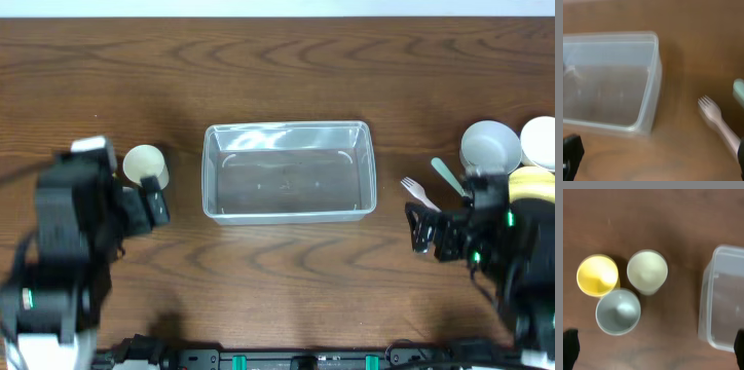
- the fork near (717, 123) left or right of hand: Right
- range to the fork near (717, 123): 30 cm
